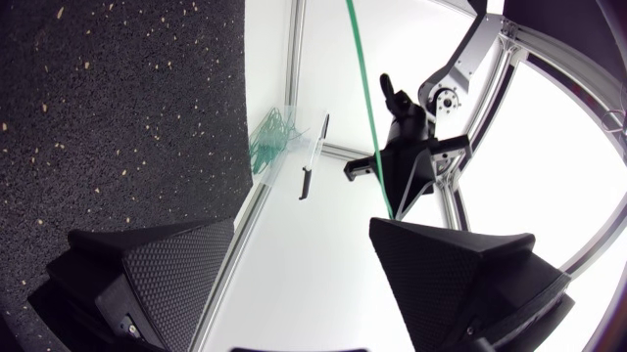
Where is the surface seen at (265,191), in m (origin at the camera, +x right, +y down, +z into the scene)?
(-0.131, 0.090, 0.755)

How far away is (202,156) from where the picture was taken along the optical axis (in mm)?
349

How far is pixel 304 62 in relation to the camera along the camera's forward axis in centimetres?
75.9

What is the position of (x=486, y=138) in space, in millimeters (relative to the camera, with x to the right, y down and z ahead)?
(724, -106, 663)

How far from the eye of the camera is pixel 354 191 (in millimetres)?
849

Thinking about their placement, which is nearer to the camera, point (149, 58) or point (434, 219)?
point (149, 58)

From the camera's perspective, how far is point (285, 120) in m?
0.644

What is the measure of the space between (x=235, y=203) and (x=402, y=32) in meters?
0.738

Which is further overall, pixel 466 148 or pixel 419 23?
pixel 419 23

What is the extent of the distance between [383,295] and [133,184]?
66.5cm

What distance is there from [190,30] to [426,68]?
29.03 inches

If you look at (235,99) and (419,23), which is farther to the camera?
(419,23)

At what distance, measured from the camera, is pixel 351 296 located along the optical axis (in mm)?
548

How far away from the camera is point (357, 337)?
1.494ft

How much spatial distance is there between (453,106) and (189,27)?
14.37 inches

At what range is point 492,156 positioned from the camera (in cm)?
69.6

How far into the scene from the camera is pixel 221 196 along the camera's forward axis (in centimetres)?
45.7

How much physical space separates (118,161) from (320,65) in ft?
2.394

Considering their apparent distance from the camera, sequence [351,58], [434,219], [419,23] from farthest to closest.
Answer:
[434,219] → [351,58] → [419,23]

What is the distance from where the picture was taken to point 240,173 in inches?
21.10

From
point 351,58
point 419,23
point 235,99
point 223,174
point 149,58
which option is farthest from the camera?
point 351,58

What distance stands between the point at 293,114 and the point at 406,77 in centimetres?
43.0

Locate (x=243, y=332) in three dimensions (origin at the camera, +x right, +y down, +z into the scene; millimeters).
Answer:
(-159, 442, 446)
